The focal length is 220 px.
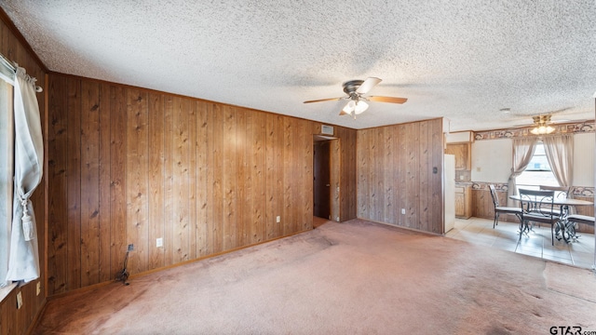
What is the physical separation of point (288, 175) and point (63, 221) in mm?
3190

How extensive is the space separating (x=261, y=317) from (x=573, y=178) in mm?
7209

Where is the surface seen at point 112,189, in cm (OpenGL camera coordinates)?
(-226, -27, -271)

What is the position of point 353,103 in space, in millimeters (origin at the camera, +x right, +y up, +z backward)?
(661, 760, -2658)

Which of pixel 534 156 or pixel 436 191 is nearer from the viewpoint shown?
pixel 436 191

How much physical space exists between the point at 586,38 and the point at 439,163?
3141 millimetres

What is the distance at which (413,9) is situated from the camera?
1.43 meters

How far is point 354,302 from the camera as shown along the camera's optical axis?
2332 millimetres

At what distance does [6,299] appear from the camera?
5.03 feet

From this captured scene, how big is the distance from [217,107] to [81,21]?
6.57 feet

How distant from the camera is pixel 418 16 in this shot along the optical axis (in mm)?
1496

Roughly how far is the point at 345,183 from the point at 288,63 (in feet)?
13.3

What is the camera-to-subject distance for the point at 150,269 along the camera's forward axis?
2.95m

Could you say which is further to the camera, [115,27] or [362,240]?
[362,240]

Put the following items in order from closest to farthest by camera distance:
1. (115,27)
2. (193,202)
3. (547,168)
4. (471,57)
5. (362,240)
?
1. (115,27)
2. (471,57)
3. (193,202)
4. (362,240)
5. (547,168)

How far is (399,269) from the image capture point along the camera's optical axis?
309cm

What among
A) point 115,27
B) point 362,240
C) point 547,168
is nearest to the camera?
point 115,27

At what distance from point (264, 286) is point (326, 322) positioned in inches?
35.6

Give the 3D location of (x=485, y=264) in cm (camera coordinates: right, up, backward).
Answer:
(271, -140, -322)

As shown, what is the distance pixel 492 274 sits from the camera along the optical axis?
9.64 ft

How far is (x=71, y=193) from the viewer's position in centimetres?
248

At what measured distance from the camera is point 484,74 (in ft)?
8.01
